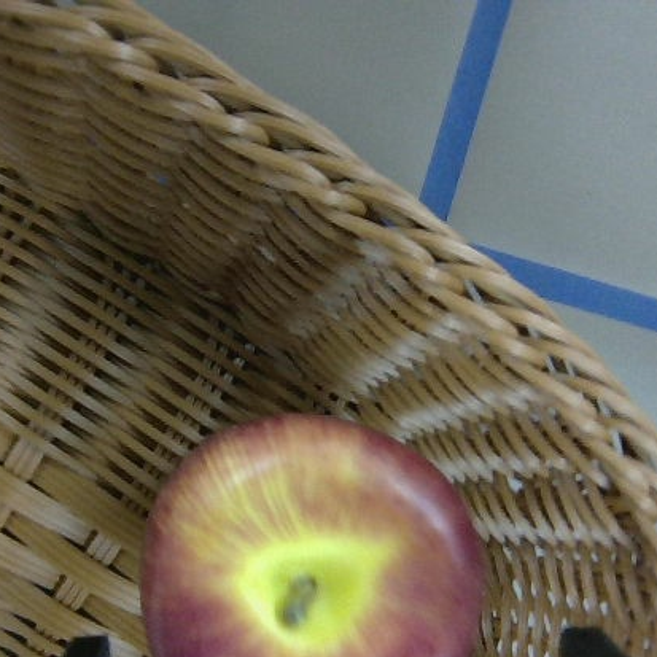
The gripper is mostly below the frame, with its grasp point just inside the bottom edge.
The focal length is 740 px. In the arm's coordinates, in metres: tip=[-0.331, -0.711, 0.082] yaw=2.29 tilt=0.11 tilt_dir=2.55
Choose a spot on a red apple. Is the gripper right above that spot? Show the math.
Red apple: at (314, 568)
Going straight down, the gripper lands at: (327, 637)
Error right in the picture ~ -0.002 m
Error up in the picture ~ 0.015 m
Picture right, in the arm's axes = (cos(yaw), sin(yaw)) = (cos(2.29), sin(2.29)) = (-0.659, 0.752)
Picture up, in the arm's axes = (-sin(yaw), cos(yaw)) = (-0.752, -0.659)
Move = error right * picture right + error up * picture up = -0.002 * (-0.659, 0.752) + 0.015 * (-0.752, -0.659) = (-0.010, -0.011) m
Target = tip + move = (-0.331, -0.711) + (-0.010, -0.011) = (-0.341, -0.722) m
Length of the move = sqrt((-0.010)**2 + (-0.011)**2) = 0.015 m
Lined up (within 0.02 m)? 0.015 < 0.02, so yes
